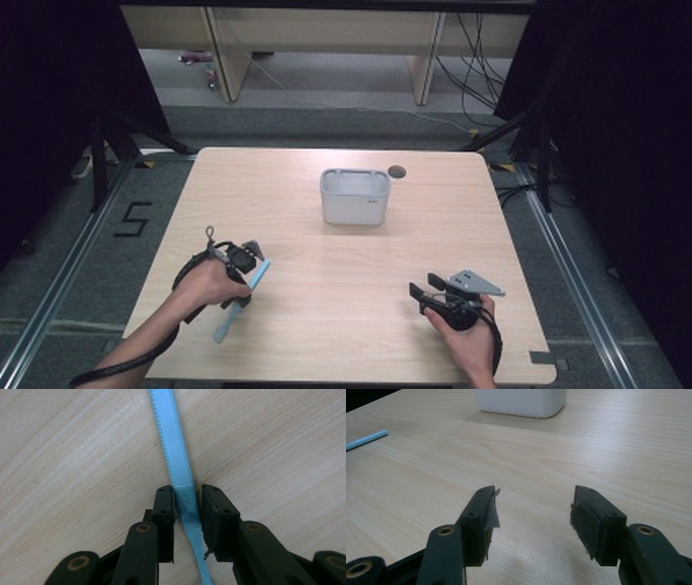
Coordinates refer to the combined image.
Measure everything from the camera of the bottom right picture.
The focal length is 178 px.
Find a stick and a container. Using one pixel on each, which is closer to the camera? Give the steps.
Stick: at (366, 440), depth ~ 29.3 cm
Container: at (521, 403), depth ~ 25.0 cm
Compare the depths: 25.0 < 29.3
Answer: container
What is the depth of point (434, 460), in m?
0.225
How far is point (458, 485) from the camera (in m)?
0.186
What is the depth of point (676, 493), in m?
0.137
